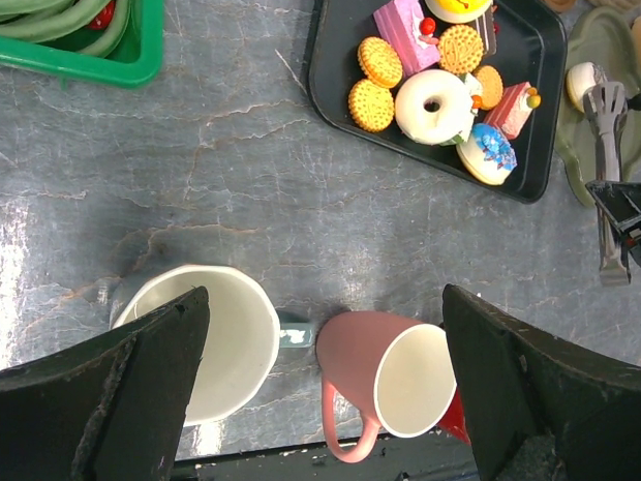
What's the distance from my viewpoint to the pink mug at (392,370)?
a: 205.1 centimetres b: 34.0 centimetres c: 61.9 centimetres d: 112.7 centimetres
b

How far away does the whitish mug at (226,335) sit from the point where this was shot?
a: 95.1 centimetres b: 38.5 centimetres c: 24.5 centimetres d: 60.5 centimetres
c

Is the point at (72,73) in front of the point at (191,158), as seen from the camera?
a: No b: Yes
b

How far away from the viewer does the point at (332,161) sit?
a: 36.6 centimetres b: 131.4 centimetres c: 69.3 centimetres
a

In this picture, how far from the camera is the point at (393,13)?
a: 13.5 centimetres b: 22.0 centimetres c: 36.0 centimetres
c

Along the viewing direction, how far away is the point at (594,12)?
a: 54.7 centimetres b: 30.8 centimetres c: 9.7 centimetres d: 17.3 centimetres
a

